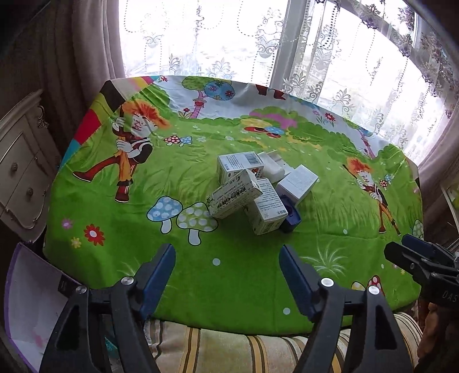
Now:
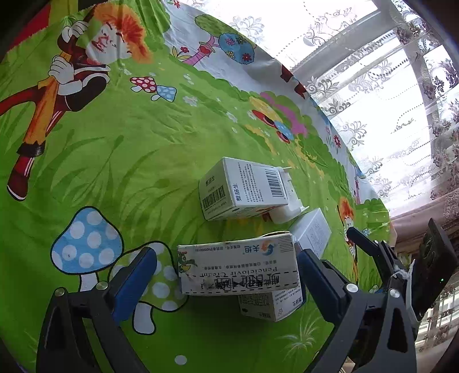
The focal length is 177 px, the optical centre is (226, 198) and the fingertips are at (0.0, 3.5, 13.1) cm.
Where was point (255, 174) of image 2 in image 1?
[237, 157]
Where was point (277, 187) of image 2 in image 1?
[254, 160]
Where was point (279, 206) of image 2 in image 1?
[258, 168]
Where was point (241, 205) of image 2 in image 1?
[230, 171]
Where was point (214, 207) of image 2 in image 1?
[222, 179]
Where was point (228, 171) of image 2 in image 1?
[221, 160]
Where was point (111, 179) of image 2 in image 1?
[172, 183]
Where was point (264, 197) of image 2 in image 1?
[244, 165]
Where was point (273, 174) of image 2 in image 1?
[250, 154]
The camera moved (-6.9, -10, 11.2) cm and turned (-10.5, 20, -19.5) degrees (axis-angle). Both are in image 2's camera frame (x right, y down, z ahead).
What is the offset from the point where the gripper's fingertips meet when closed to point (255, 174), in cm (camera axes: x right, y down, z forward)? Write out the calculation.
Match in image 1: (237, 157)
Lens distortion: small
With the camera's turn undone = (237, 157) rotated by (10.5, -20, 19.5) degrees = (194, 115)
Parallax in x = 194 - 255 = -61 px
Pixels from centre = 194 - 226 = -32 px
Depth = (focal length × move right - pixels from centre × move ahead) / parallax = (177 × (-6.9) - (-32) × 11.2) / (-61) = (-1221.3 - (-358.4)) / (-61) = -862.9 / (-61) = 14.1 cm
Right of the camera = (x - centre x) × depth / focal length = (255 - 226) × 14.1 / 177 = 2.3 cm
Down from the camera = (y - centre y) × depth / focal length = (174 - 198) × 14.1 / 177 = -1.9 cm
From the fingertips = (right, down, depth) - fingertips = (2.3, -1.9, 14.1) - (0.0, 3.5, 13.1) = (2.3, -5.4, 1.0) cm
Between the fingers? no
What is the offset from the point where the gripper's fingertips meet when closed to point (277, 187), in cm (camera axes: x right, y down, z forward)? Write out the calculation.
Match in image 1: (254, 160)
Lens distortion: small
With the camera's turn undone = (254, 160) rotated by (10.5, -20, 19.5) degrees = (210, 127)
Parallax in x = 210 - 277 = -67 px
Pixels from centre = 210 - 226 = -16 px
Depth = (focal length × move right - pixels from centre × move ahead) / parallax = (177 × (-6.9) - (-16) × 11.2) / (-67) = (-1221.3 - (-179.2)) / (-67) = -1042.1 / (-67) = 15.6 cm
Right of the camera = (x - centre x) × depth / focal length = (277 - 226) × 15.6 / 177 = 4.5 cm
Down from the camera = (y - centre y) × depth / focal length = (187 - 198) × 15.6 / 177 = -1.0 cm
From the fingertips = (right, down, depth) - fingertips = (4.5, -1.0, 15.6) - (0.0, 3.5, 13.1) = (4.5, -4.5, 2.5) cm
Between the fingers? no
